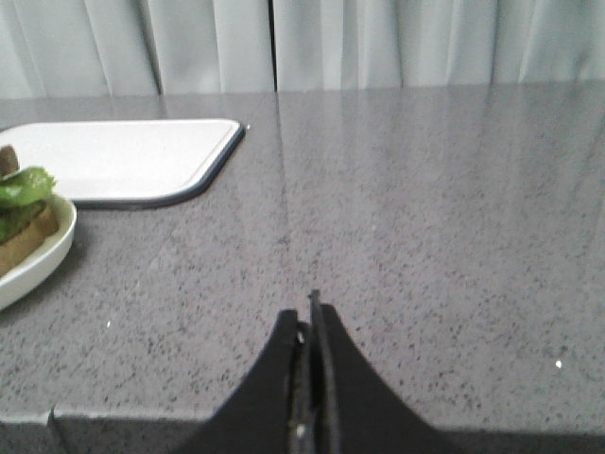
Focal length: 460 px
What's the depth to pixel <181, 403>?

204 mm

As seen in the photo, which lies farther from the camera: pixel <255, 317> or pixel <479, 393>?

pixel <255, 317>

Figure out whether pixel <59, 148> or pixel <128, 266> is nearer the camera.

pixel <128, 266>

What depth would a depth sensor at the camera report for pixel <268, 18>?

708 mm

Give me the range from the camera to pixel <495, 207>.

352 mm

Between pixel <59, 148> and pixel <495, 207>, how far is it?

453 mm

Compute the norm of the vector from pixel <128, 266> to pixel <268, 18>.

527 mm

